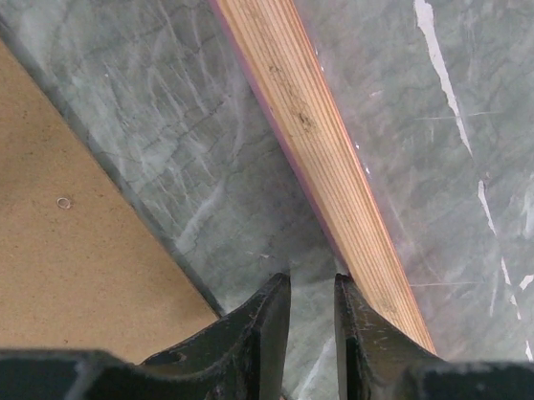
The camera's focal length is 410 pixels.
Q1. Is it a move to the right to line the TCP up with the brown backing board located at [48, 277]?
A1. no

